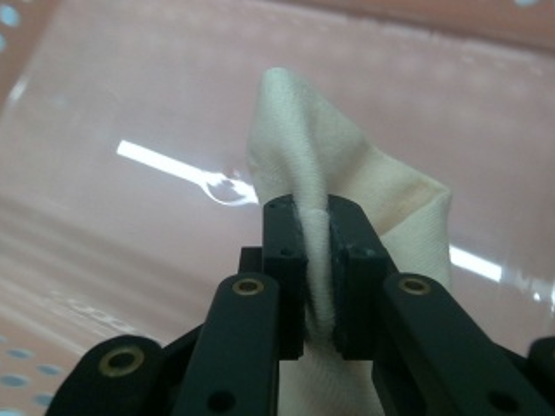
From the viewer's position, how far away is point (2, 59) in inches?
7.45

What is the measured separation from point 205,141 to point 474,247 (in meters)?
0.12

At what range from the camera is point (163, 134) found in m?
0.18

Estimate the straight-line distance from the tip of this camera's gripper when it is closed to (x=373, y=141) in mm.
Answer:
69

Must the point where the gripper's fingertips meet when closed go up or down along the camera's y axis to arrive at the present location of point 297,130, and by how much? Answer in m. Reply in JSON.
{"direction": "up", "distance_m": 0.030}

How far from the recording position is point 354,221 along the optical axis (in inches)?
3.68

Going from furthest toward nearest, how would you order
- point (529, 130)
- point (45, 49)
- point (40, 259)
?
point (45, 49), point (40, 259), point (529, 130)

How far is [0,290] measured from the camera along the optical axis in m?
0.17

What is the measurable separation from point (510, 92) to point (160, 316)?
0.17 meters

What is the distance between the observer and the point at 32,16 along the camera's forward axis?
196 millimetres

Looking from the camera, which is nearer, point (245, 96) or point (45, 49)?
point (245, 96)

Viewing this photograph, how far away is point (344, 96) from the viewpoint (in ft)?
0.55

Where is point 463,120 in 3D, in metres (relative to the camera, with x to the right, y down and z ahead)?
(0.077, -0.036, 0.155)

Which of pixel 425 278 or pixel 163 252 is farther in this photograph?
pixel 163 252

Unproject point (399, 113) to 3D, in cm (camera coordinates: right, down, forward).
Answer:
(5.2, -4.0, 16.1)

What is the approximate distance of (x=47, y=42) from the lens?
20.4 centimetres

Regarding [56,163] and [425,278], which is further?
[56,163]

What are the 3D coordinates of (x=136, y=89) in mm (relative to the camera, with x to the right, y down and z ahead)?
(-71, -59, 188)

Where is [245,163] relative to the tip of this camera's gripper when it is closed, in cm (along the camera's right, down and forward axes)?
(-2.3, -2.8, 5.6)

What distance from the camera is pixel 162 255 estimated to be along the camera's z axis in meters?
0.17

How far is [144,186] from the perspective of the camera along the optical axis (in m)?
0.17

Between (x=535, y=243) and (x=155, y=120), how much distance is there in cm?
17.1

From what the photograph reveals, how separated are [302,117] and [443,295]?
65mm

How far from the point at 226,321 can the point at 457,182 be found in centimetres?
12.3

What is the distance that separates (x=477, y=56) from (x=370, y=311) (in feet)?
0.44

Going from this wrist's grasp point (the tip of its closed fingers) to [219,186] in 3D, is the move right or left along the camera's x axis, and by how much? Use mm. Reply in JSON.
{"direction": "left", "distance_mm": 35}

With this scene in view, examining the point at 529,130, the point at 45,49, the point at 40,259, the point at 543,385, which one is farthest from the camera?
the point at 45,49
